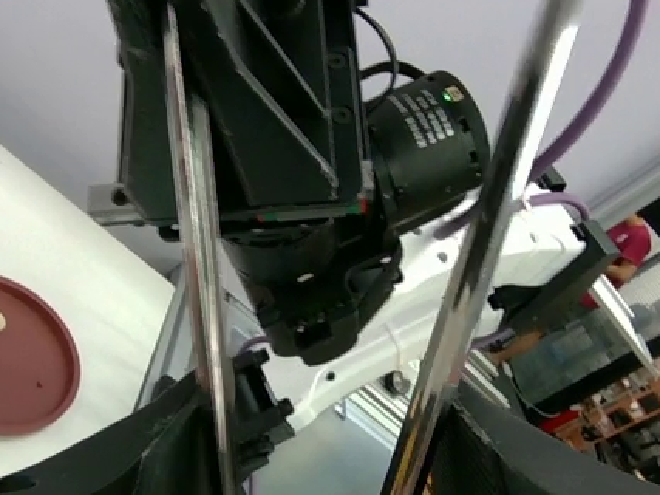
### Which is nearest the camera out of the surface at (11, 90) and the surface at (603, 206)?
The surface at (11, 90)

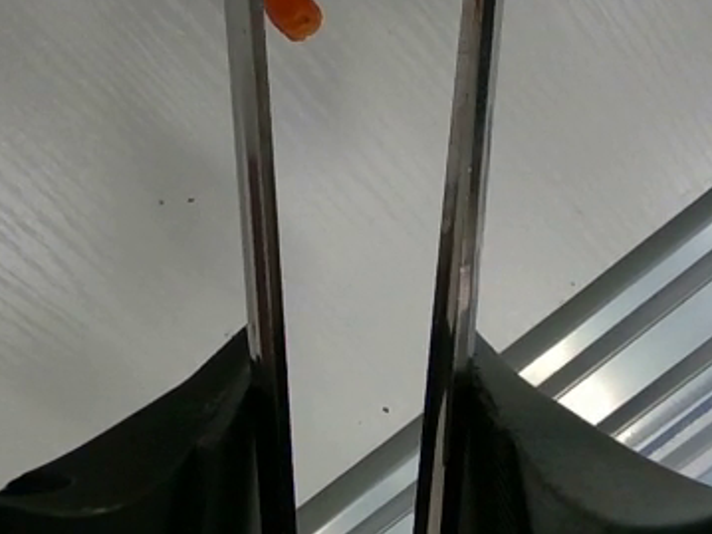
### Which is nearest the camera out of the surface at (145, 354) and the surface at (294, 74)?
The surface at (294, 74)

